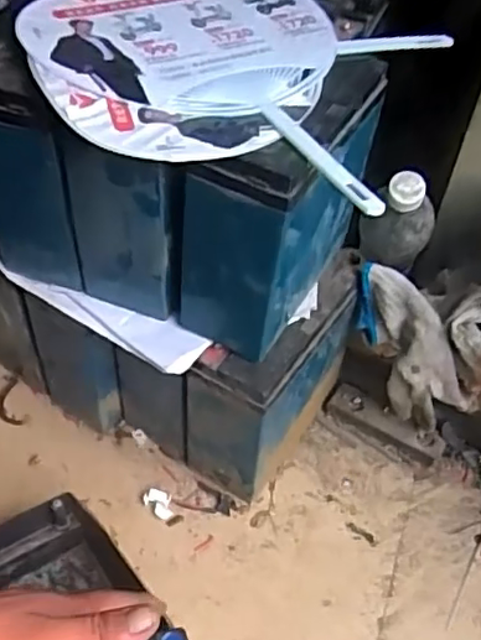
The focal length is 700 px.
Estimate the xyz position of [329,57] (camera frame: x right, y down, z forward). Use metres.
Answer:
(0.065, -0.189, 0.546)

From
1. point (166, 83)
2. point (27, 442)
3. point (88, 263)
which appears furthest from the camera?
point (27, 442)

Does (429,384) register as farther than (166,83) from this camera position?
Yes

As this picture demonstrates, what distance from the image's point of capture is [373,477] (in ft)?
2.28

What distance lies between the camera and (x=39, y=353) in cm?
69.1

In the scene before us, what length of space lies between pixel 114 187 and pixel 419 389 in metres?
0.33

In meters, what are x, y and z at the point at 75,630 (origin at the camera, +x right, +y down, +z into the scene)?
(-0.085, 0.159, 0.341)

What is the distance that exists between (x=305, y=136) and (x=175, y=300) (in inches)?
7.12

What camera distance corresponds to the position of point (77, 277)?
59.1 centimetres

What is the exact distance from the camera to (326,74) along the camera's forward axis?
527 mm

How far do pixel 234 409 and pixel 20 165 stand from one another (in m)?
0.24

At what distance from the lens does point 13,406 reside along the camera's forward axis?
2.386ft

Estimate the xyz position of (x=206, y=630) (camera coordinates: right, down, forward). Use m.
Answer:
(-0.030, 0.269, 0.578)

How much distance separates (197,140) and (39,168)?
0.13 meters

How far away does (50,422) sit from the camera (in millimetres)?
714

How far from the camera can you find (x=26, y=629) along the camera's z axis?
1.099 ft

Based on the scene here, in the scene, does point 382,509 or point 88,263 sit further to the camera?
point 382,509

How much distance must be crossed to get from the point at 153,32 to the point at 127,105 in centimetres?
9.6

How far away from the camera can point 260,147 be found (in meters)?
0.47

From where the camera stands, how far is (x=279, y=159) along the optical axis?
46.6 cm

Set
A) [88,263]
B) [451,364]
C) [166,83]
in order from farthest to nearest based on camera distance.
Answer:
[451,364] > [88,263] > [166,83]

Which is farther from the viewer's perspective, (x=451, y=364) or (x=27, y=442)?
(x=27, y=442)

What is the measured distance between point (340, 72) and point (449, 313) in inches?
8.77
